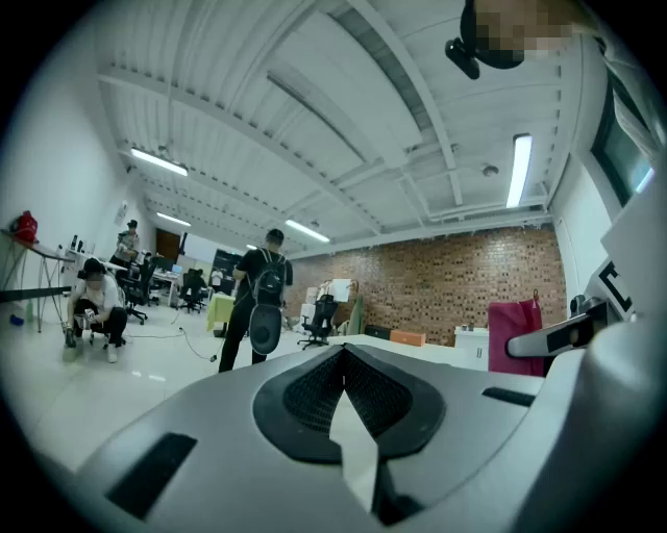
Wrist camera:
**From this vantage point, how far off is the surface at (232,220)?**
Approximately 14.1 ft.

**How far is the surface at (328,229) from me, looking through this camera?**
Approximately 14.2 ft.

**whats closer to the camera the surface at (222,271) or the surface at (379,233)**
The surface at (379,233).

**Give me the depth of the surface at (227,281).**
Approximately 15.4 ft.

